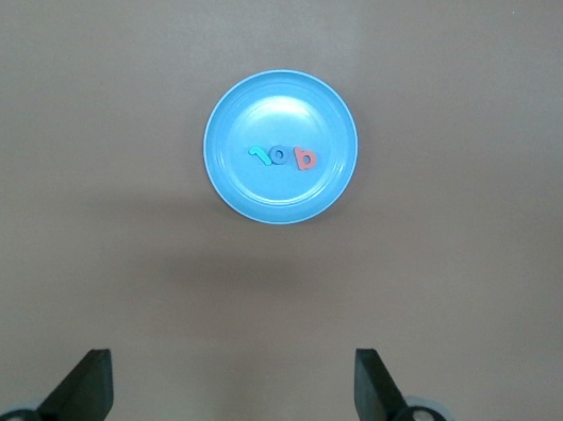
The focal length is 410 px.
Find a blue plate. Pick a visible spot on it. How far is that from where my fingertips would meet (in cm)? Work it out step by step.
Where the fingertips would meet: at (235, 358), depth ≈ 16.4 cm
Blue plate: at (280, 144), depth ≈ 54.7 cm
Ahead = object depth - fingertip depth = 54.7 - 16.4 = 38.3 cm
Right of the fingertips ≈ 3.6 cm
Down from the fingertips ≈ -13.9 cm
Distance = √(ahead² + right² + down²) = √(38.3² + 3.6² + (-13.9)²) = 40.9 cm
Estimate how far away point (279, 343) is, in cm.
61.0
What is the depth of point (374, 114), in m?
0.55
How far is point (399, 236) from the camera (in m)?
0.58
